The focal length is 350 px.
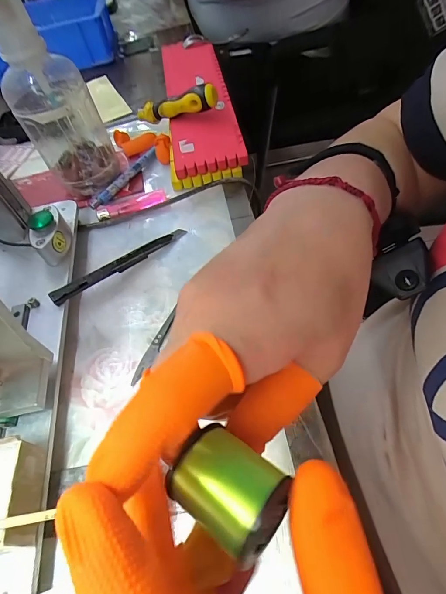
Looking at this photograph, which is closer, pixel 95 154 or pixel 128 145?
pixel 95 154

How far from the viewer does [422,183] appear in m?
0.249

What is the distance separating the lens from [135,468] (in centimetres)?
8.6

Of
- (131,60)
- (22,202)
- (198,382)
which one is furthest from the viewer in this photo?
(131,60)

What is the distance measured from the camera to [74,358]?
11.31 inches

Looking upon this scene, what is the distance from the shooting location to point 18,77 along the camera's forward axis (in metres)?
0.321

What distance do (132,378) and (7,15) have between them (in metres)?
0.315

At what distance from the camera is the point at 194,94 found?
40.6 cm

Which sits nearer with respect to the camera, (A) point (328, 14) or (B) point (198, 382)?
(B) point (198, 382)

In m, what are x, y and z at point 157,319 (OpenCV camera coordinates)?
(-0.056, 0.020, 0.302)

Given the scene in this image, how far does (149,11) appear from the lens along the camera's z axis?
0.778 metres

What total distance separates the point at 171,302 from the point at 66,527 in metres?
0.240

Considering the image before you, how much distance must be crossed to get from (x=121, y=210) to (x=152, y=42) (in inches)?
19.31

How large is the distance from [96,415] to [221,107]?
397 mm

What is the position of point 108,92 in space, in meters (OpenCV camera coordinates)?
(-0.188, -0.335, 0.573)

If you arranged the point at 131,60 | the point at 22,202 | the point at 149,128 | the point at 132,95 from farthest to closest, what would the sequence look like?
1. the point at 131,60
2. the point at 132,95
3. the point at 149,128
4. the point at 22,202

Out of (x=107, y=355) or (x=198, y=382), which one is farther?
(x=107, y=355)

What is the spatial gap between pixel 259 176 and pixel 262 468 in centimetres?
90.1

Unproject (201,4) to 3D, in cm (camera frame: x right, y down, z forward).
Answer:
(-4.6, -63.4, 75.7)

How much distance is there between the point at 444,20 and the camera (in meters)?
0.601

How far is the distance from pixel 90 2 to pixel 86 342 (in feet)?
2.539

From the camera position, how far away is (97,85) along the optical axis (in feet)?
1.890

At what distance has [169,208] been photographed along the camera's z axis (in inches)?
15.05
